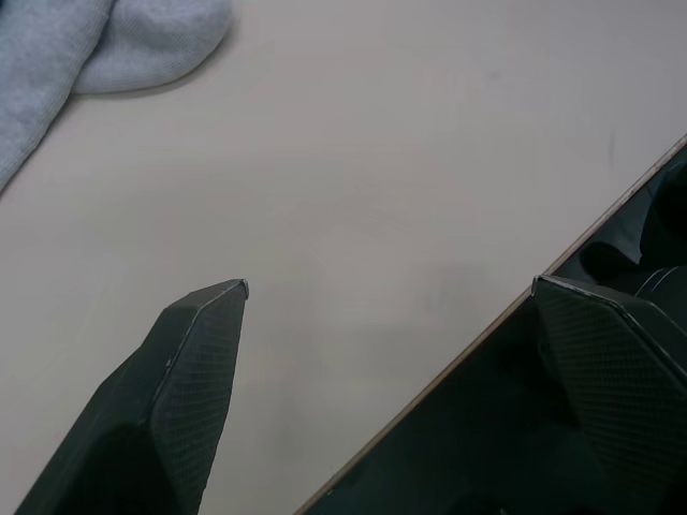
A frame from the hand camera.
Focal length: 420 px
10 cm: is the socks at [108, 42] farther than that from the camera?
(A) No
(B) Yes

(B)

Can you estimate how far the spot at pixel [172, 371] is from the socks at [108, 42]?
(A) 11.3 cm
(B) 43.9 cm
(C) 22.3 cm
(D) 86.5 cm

(C)

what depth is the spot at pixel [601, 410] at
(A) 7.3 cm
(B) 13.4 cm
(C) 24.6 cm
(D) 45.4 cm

(A)

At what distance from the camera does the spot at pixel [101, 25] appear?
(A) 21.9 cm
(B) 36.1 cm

(A)

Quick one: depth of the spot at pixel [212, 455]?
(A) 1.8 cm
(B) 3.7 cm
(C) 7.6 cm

(C)

